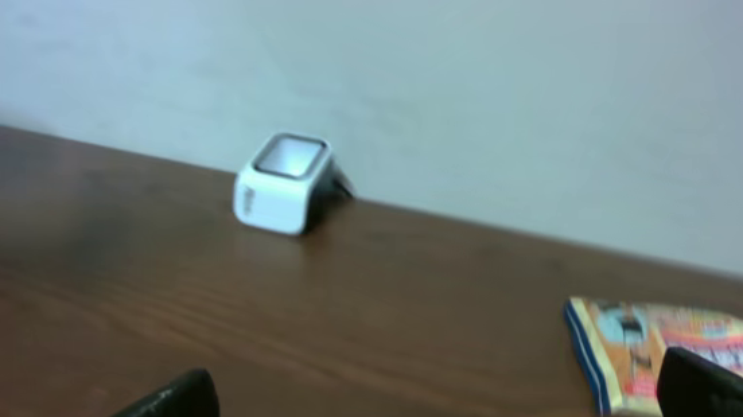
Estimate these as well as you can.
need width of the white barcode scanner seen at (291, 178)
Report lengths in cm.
Around 13.6 cm across.

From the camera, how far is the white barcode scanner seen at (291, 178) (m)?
It's 0.494 m away.

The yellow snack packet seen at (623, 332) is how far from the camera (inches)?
15.0 in or so.

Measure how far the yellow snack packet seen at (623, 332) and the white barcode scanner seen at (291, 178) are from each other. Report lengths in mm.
About 375 mm apart.

